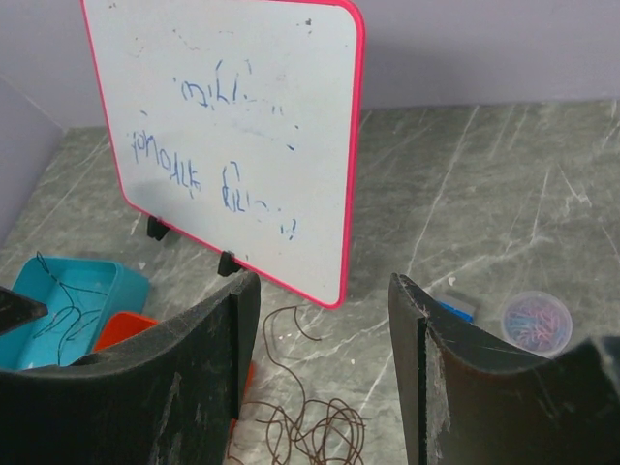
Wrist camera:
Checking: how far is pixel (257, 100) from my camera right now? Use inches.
The camera is 16.1 in from pixel (257, 100).

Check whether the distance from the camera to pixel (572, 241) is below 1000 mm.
Yes

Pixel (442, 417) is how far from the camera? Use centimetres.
Depth: 7.1 cm.

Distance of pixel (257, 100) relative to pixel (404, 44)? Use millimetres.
Straight line: 218 mm.

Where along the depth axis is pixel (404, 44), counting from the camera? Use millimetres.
About 505 mm from the camera.

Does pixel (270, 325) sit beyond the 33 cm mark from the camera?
Yes

